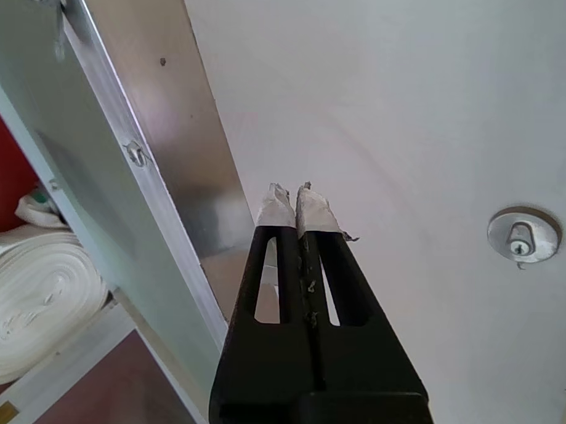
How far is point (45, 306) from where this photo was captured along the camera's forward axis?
0.649 meters

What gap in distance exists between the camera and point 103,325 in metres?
0.718

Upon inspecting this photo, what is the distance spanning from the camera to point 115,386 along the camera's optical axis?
0.748m

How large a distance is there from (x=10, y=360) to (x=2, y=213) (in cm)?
25.5

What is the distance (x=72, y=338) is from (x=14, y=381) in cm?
10.9

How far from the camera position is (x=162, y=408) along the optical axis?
852mm

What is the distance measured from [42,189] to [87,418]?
17.11 inches

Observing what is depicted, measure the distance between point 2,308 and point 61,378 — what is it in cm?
15.8

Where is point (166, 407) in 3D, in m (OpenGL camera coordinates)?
(-0.258, -0.433, -0.860)

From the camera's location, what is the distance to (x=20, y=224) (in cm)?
69.9

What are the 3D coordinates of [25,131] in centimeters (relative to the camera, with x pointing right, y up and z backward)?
(-35.1, 11.0, -52.1)

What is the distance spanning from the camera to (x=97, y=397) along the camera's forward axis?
0.720m

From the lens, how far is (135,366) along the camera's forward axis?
0.777 m

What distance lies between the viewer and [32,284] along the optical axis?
2.069 feet

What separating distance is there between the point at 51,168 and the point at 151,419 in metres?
0.587

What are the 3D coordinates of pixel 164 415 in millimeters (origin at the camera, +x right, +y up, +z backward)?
(-263, -450, -858)

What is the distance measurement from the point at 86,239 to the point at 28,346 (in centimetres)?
21.1

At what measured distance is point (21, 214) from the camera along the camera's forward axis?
2.236ft
